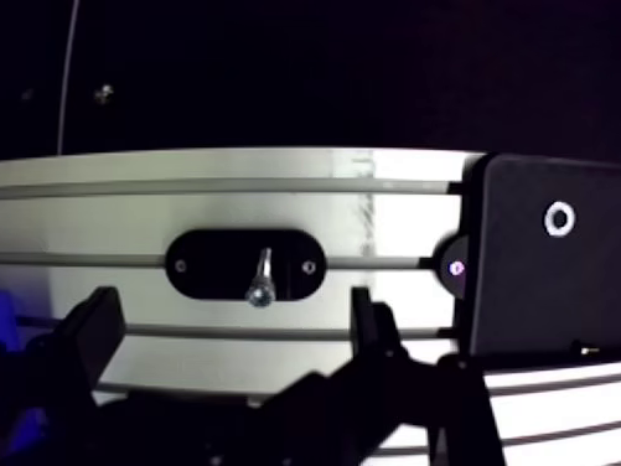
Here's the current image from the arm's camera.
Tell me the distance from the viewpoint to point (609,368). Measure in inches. 12.7 in.
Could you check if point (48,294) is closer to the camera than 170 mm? No.
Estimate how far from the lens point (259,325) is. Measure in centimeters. 31.3 cm.
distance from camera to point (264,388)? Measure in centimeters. 32.2 cm.
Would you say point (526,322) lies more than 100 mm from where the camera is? Yes.
